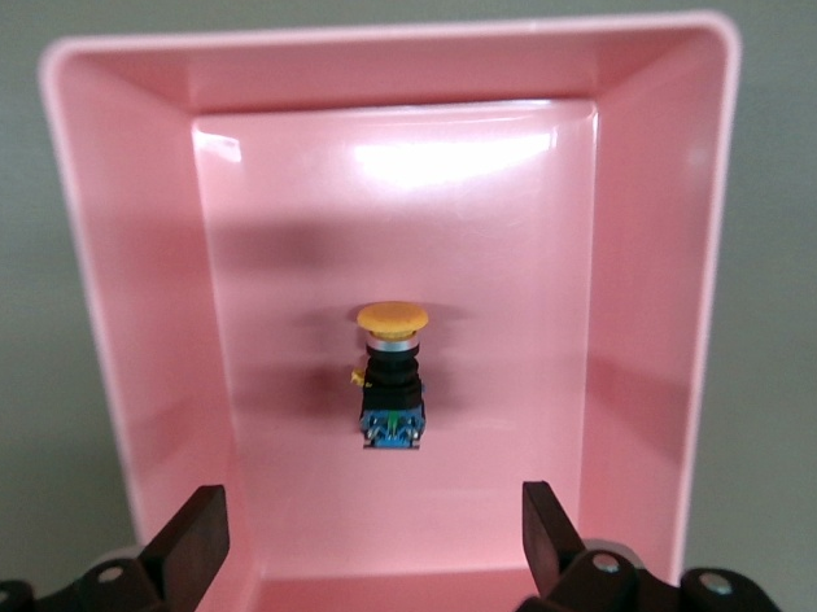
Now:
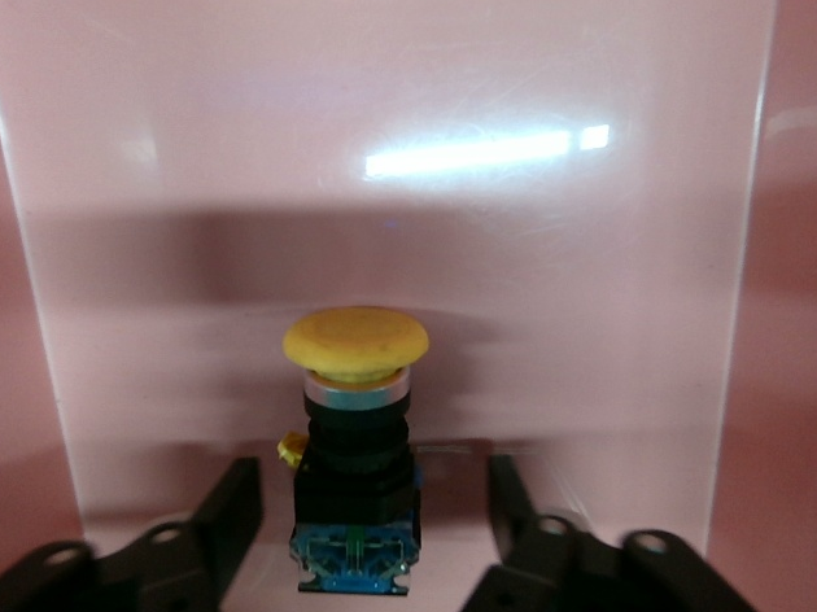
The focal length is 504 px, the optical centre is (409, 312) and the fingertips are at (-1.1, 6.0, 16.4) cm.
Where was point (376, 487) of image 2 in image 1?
[404, 391]
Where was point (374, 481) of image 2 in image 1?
[402, 388]
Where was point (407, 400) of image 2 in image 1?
[418, 347]
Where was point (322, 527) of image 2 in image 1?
[376, 412]
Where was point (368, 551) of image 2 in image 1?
[399, 425]
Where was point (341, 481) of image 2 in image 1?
[386, 386]
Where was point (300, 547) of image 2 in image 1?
[365, 424]
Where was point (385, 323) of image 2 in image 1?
[407, 309]
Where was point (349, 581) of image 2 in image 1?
[389, 442]
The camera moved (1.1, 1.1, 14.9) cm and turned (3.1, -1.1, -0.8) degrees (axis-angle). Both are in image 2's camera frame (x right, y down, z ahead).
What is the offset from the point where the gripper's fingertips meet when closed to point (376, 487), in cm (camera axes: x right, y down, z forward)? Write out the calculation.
In image 1: (404, 391)
Lens distortion: small
Without the rotation = (404, 391) rotated by (-3.1, 1.1, 0.8) degrees = (412, 419)
Parallax in y = 419 - 487 = -68 px
Pixels from centre = 419 - 312 = 107 px
Depth = (focal length * move down - pixels from centre * move ahead) / parallax = (504 * 1.1 - 107 * 14.9) / (-68) = (554.4 - 1594.3) / (-68) = -1039.9 / (-68) = 15.3 cm
Right of the camera = (x - centre x) * depth / focal length = (376 - 409) * 15.3 / 504 = -1.0 cm
Down from the camera = (y - centre y) * depth / focal length = (487 - 312) * 15.3 / 504 = 5.3 cm
Offset = (right, down, depth) - fingertips = (-1.0, 5.3, 15.3) - (-1.1, 6.0, 16.4) = (0.1, -0.7, -1.1) cm
Between the fingers? yes
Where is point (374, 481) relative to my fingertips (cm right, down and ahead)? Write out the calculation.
In image 1: (402, 388)
Lens distortion: small
Without the rotation = (402, 388) rotated by (-3.1, 1.1, 0.8) degrees = (410, 416)
Parallax in y = 416 - 481 = -65 px
Pixels from centre = 416 - 312 = 104 px
Depth = (focal length * move down - pixels from centre * move ahead) / parallax = (504 * 1.1 - 104 * 14.9) / (-65) = (554.4 - 1549.6) / (-65) = -995.2 / (-65) = 15.3 cm
Right of the camera = (x - centre x) * depth / focal length = (374 - 409) * 15.3 / 504 = -1.1 cm
Down from the camera = (y - centre y) * depth / focal length = (481 - 312) * 15.3 / 504 = 5.1 cm
Offset = (right, down, depth) - fingertips = (-1.1, 5.1, 15.3) - (-1.1, 6.0, 16.4) = (0.0, -0.9, -1.1) cm
Between the fingers? yes
